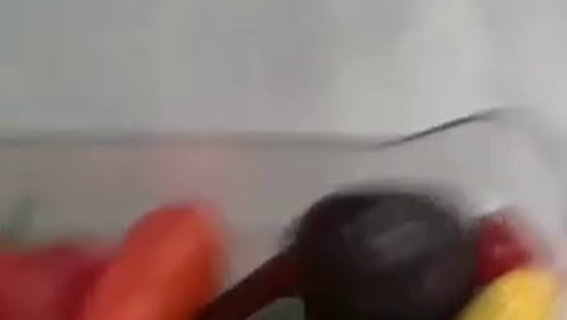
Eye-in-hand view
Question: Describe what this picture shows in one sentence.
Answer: A blurry close-up shows several colourful rounded objects, including orange, red, yellow and dark ones, in front of a pale grey background.

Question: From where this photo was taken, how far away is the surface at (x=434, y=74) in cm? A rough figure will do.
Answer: The surface at (x=434, y=74) sits about 33cm away.

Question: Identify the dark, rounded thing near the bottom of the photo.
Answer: It is too blurred to name for sure, but it is a blackish-brown rounded object with a shiny highlight.

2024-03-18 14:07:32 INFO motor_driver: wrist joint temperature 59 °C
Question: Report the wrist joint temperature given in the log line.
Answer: 59 °C

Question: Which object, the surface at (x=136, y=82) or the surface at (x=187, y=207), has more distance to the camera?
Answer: The surface at (x=136, y=82) lies farther out.

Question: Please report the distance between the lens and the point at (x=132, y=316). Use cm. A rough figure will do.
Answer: It's 24cm away.

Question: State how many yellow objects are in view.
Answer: One

